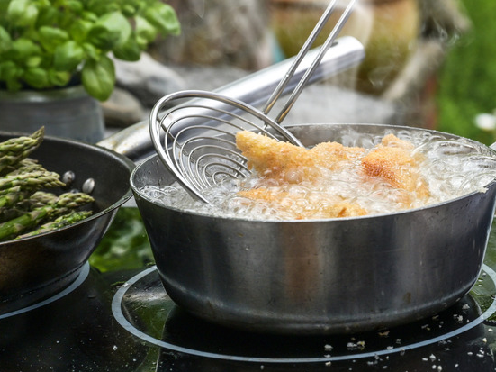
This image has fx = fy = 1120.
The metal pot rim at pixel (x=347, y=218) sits 52.7 centimeters from the camera.
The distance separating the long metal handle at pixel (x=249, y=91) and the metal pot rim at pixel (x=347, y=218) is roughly 23.0 centimeters.
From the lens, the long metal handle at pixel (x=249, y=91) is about 73.5 centimeters away.
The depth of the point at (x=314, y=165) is 59.8 centimeters.
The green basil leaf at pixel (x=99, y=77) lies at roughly 85.0 centimeters from the camera.
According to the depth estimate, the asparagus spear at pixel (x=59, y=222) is 65.4 centimeters from the camera.
